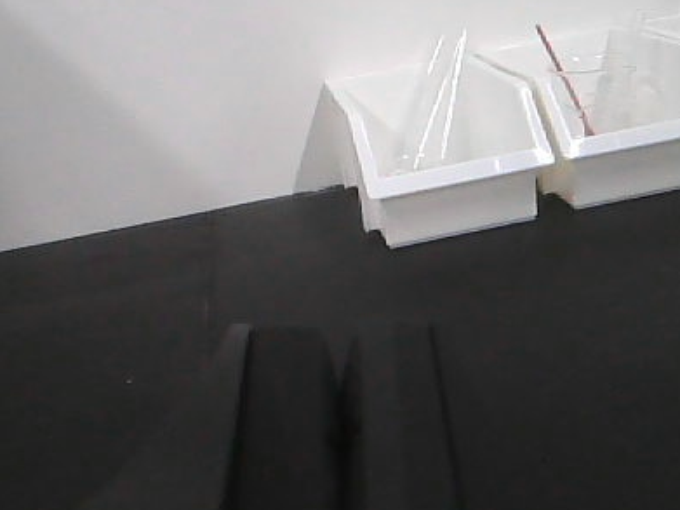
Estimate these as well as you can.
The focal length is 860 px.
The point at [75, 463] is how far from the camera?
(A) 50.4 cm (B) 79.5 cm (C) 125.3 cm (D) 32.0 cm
(A)
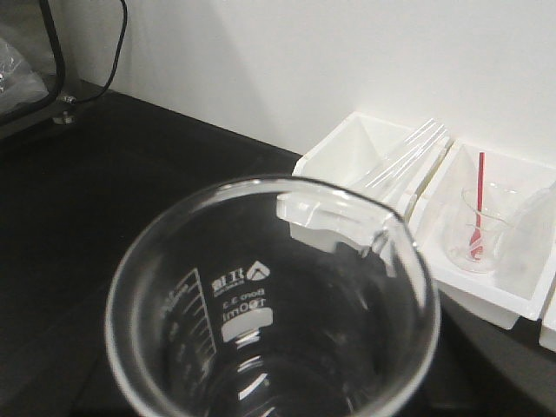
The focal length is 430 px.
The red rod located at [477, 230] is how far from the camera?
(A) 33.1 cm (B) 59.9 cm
(B)
